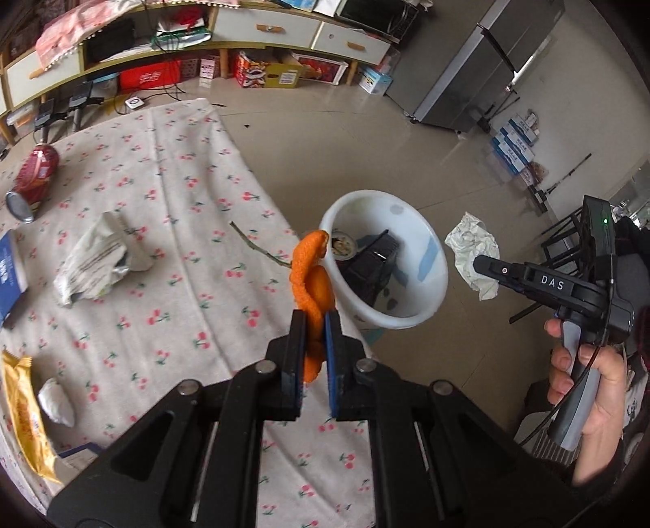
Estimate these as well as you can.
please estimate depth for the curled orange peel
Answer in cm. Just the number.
11.5
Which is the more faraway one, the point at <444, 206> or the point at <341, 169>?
point at <444, 206>
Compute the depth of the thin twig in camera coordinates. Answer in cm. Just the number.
23.0
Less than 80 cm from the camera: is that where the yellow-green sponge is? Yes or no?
Yellow-green sponge not visible.
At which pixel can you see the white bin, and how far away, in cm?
<431, 260>, 34.3 cm
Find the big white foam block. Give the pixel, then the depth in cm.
Not visible.
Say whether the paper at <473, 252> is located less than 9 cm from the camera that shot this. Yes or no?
No.
